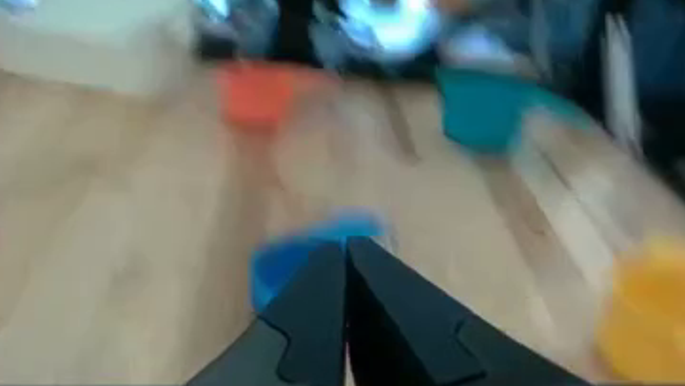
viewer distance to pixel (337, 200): 48.5 cm
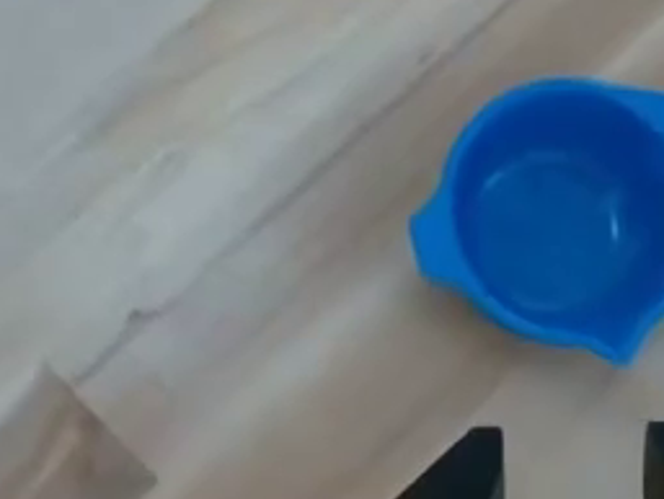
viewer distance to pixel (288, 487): 21.7 cm
